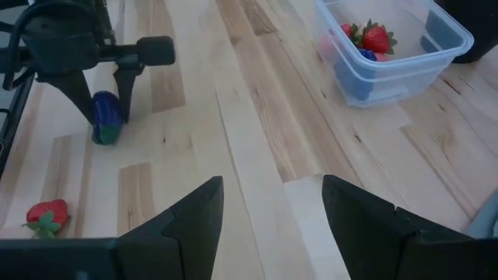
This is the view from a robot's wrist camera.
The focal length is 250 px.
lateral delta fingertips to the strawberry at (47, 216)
left 206 millimetres
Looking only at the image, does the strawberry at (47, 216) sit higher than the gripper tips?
no
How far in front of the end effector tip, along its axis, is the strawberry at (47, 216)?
104 millimetres
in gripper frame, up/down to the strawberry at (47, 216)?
down 96 millimetres
